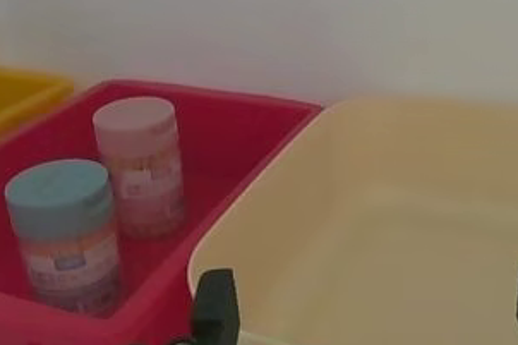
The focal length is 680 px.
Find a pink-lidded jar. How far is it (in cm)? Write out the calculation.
Pixel: (136, 127)
Opposite edges: (130, 97), (157, 235)
Span in the image = sqrt((157 - 130)**2 + (235 - 97)**2) = 141 px
Actual span ~ 8.9 cm
Depth = focal length * actual span / span in the image = 680 * 8.9 / 141 = 42.9 cm
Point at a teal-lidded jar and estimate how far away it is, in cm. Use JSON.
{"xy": [60, 199], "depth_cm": 32.1}
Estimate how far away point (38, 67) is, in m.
0.534
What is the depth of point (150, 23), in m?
0.491
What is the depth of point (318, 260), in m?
0.413
